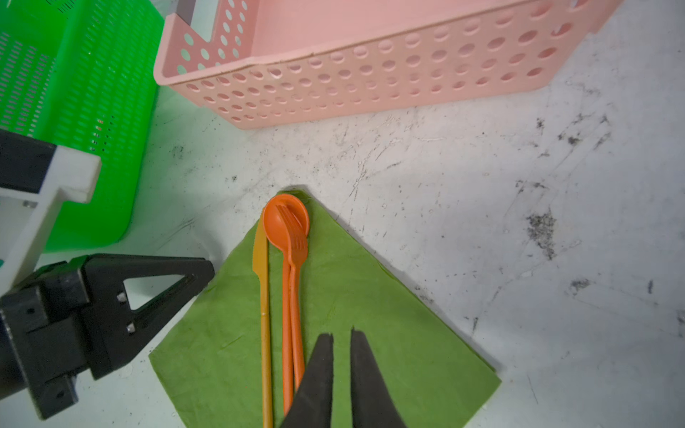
If the gripper's fingertips can go 14 cm, is the fork seen at [298, 248] close enough to reach in a straight line?
1) No
2) Yes
-> 2)
In the frame, are the jaws right or left of the orange spoon seen at [274, 226]?
1) right
2) left
-> 1)
